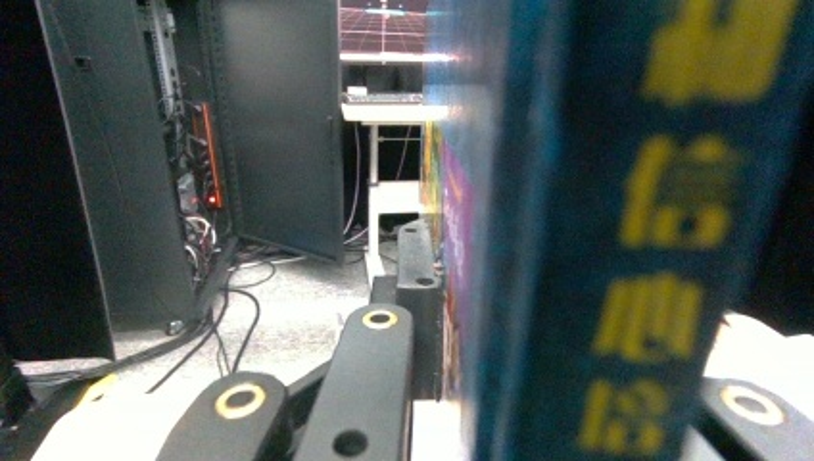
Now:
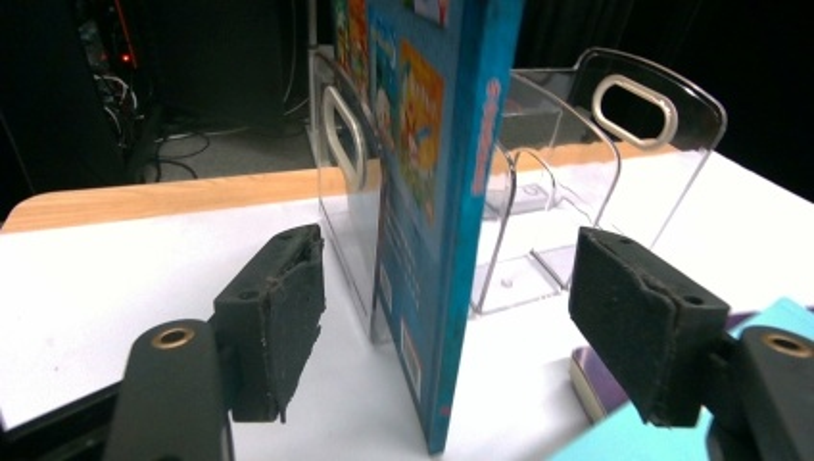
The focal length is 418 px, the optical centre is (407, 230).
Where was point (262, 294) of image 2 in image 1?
on the gripper
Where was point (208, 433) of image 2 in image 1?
on the gripper
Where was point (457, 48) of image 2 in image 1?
moved
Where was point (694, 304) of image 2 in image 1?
on the gripper
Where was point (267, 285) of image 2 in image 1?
on the gripper
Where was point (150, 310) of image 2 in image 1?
out of view
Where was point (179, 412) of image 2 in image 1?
on the gripper
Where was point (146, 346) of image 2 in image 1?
on the gripper
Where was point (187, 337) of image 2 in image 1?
on the gripper
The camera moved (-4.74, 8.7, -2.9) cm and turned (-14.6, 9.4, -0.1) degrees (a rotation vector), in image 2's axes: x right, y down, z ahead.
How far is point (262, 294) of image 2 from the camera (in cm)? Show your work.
Same point in image 1: it moves with the camera, so can't triangulate
Depth by eye ≈ 7.3 cm
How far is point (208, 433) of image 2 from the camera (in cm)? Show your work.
Same point in image 1: it moves with the camera, so can't triangulate
Depth by eye ≈ 5.0 cm
